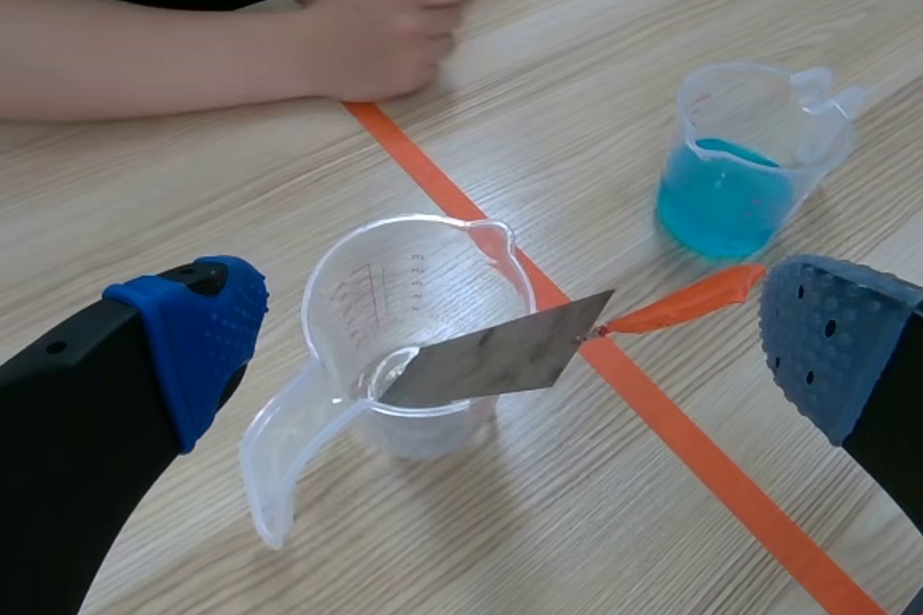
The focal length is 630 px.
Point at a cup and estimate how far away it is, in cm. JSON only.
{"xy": [762, 131], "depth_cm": 38.9}
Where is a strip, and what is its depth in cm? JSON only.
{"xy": [818, 574], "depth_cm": 27.5}
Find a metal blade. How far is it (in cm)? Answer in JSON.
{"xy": [525, 354], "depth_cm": 22.0}
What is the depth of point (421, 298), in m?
0.313
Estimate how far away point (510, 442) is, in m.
0.307
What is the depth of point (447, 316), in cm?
32.6
